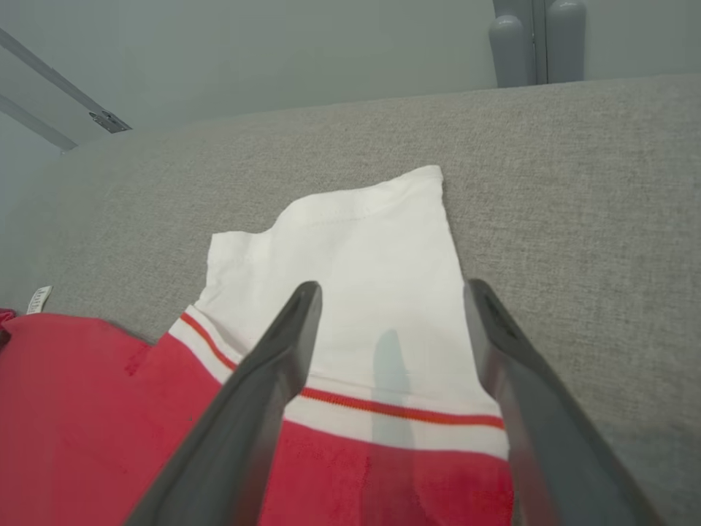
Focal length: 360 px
Range to the surface at [442, 350]?
5.4 inches or so.

Estimate how far from the lens the surface at [550, 186] is.
Estimated at 5.9 inches.

Does the surface at [653, 467] or the surface at [24, 93] sit farther from the camera?
The surface at [24, 93] is farther.

